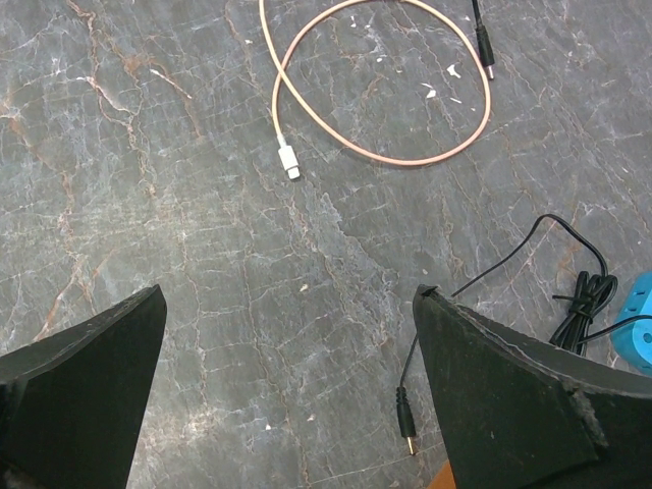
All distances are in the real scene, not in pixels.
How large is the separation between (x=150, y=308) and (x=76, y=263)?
143 millimetres

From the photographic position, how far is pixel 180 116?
27.2 centimetres

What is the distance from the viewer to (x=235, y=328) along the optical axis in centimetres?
24.8

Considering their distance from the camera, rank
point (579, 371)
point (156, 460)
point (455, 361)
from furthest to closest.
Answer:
point (156, 460)
point (455, 361)
point (579, 371)

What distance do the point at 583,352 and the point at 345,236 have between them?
152 mm

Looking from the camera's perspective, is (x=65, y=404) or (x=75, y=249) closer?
(x=65, y=404)

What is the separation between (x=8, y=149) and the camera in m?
0.25

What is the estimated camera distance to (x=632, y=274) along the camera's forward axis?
29.5 centimetres

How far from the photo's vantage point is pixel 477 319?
0.370ft

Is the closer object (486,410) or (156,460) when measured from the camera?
(486,410)

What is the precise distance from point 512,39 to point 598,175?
113 mm

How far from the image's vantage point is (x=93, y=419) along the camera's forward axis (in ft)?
0.30

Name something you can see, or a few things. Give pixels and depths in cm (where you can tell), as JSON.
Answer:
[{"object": "thin black lead", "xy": [403, 406], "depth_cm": 24.9}, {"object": "grey marbled table", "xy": [118, 153], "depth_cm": 26.0}, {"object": "thin pinkish cable", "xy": [394, 162]}]

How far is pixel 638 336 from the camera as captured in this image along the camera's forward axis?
26.8 cm

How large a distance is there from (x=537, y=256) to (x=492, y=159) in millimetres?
69

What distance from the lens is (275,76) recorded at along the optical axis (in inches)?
11.34

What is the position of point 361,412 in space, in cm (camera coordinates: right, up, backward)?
(1.9, -9.4, -24.9)

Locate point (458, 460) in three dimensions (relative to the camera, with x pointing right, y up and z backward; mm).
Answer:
(34, -55, -114)
